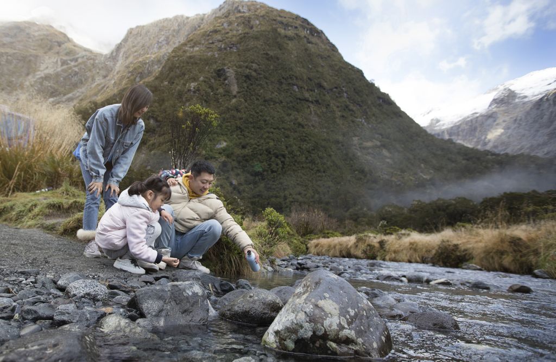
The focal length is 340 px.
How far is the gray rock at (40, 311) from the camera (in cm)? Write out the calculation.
Edge pixels: (20, 313), (55, 310)
Physical size ≈ 21.3 cm
Apparent size = √((55 - 20)² + (313 - 310)²) = 35 px
Depth = focal length · physical size / apparent size = 340 · 21.3 / 35 = 206.9 cm
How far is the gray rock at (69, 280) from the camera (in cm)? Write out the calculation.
Edge pixels: (57, 288), (81, 274)
Physical size ≈ 23.3 cm
Apparent size = √((81 - 57)² + (288 - 274)²) = 28 px
Depth = focal length · physical size / apparent size = 340 · 23.3 / 28 = 282.9 cm
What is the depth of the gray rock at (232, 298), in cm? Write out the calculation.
Edge pixels: (217, 310), (248, 289)
Physical size ≈ 36.2 cm
Apparent size = √((248 - 217)² + (310 - 289)²) = 37 px
Depth = focal length · physical size / apparent size = 340 · 36.2 / 37 = 332.6 cm
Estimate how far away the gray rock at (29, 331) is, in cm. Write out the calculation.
Edge pixels: (19, 333), (41, 327)
Physical size ≈ 12.3 cm
Apparent size = √((41 - 19)² + (333 - 327)²) = 23 px
Depth = focal length · physical size / apparent size = 340 · 12.3 / 23 = 181.8 cm
